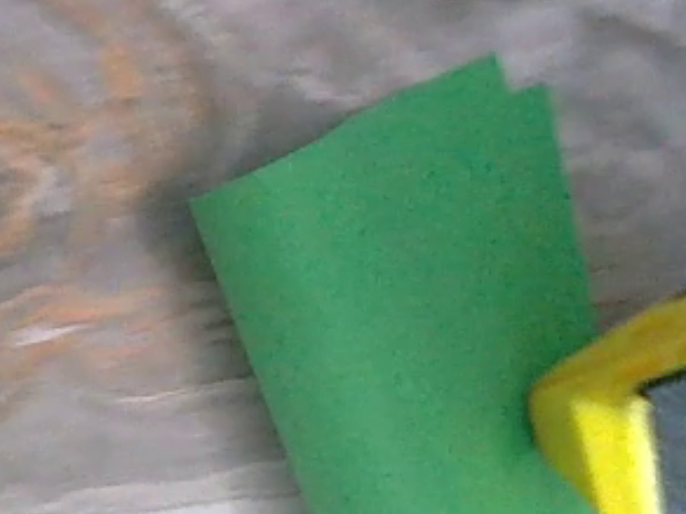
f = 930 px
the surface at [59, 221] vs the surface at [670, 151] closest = The surface at [59, 221]
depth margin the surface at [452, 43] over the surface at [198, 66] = 29 millimetres
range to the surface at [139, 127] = 154 millimetres
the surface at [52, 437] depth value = 146 millimetres
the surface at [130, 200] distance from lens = 153 millimetres
